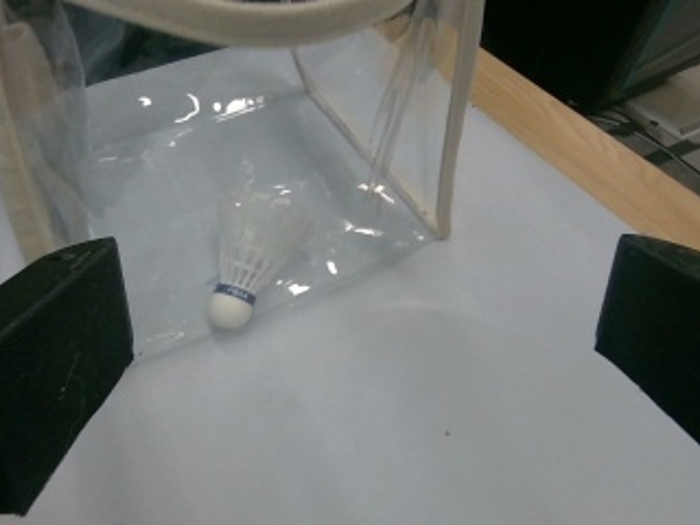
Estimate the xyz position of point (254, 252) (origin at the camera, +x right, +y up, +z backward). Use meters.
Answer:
(-0.063, 0.006, -0.309)

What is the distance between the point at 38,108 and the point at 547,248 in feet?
0.993

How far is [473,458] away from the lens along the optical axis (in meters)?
0.246

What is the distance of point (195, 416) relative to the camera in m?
0.253

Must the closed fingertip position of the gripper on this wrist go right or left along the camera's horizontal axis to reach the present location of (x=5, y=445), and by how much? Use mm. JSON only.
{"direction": "left", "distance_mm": 46}

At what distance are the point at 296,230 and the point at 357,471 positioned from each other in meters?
0.161

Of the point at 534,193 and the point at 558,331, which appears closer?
the point at 558,331

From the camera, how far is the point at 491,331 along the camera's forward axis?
0.958 ft

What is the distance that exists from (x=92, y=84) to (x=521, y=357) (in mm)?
429

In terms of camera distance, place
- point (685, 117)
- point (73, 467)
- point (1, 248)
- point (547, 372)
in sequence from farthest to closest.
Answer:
point (685, 117) → point (1, 248) → point (547, 372) → point (73, 467)

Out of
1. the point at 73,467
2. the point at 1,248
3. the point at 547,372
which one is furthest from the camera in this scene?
the point at 1,248

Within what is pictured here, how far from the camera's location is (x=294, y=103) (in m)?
0.427

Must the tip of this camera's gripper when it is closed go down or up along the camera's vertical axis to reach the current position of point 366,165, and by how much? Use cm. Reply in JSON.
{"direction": "up", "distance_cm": 8.4}

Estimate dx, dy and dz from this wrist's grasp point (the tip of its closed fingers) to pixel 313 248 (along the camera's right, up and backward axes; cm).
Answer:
(-2.9, 1.6, -21.3)

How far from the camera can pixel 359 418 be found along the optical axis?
256mm

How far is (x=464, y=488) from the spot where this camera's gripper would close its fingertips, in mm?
172

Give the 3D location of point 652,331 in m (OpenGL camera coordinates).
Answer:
(0.051, -0.012, -0.082)

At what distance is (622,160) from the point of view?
0.421m

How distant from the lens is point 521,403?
0.265 m

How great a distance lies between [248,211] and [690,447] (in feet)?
0.974

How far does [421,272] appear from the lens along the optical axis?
316mm

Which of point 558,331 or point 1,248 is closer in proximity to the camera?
point 558,331

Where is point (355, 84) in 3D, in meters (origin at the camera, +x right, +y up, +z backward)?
(0.005, 0.161, -0.429)

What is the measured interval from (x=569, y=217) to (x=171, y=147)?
1.029ft

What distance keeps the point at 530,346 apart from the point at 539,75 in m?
1.515

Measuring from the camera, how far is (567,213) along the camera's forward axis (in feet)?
1.157
